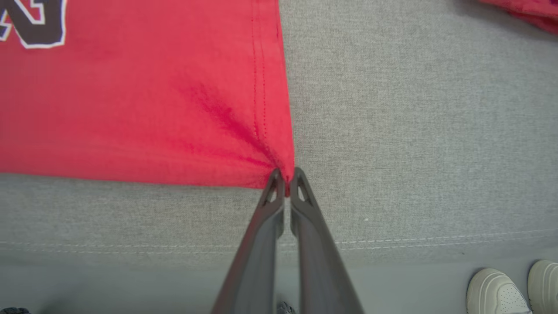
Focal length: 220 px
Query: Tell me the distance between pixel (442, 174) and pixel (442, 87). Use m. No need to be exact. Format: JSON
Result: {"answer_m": 0.07}
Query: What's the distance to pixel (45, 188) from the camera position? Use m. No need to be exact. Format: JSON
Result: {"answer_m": 0.14}
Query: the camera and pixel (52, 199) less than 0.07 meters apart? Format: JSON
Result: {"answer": false}
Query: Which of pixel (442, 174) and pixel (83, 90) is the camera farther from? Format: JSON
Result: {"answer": "pixel (442, 174)"}
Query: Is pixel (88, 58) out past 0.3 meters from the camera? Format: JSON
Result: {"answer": false}
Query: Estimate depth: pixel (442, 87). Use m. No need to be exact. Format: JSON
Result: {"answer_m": 0.16}
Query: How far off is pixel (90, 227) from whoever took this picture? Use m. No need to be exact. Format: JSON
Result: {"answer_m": 0.14}
